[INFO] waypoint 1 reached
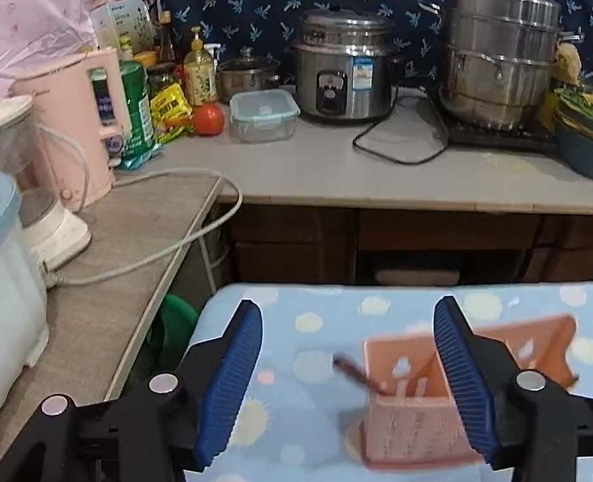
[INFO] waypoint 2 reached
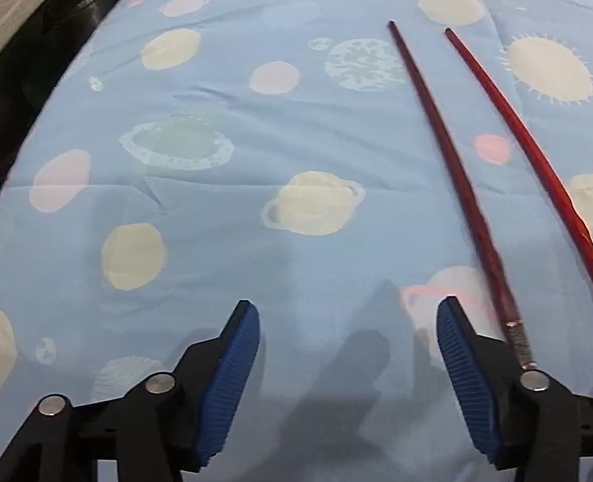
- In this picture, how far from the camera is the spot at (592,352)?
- 126 mm.
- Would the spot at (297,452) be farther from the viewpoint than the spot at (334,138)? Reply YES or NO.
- NO.
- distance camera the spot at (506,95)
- 189 mm.
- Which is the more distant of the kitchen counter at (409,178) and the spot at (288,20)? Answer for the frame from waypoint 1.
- The spot at (288,20).
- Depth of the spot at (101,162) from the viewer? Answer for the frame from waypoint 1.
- 621 mm.
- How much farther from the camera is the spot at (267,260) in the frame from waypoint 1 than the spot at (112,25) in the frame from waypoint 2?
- 645 mm.
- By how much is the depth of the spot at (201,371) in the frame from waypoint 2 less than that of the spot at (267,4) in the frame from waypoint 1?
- 917 mm.
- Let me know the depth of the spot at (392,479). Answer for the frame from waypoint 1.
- 324 mm.
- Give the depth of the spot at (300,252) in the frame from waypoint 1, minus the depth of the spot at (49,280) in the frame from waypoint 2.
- 723 mm.
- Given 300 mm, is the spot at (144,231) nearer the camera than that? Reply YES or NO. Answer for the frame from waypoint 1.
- NO.
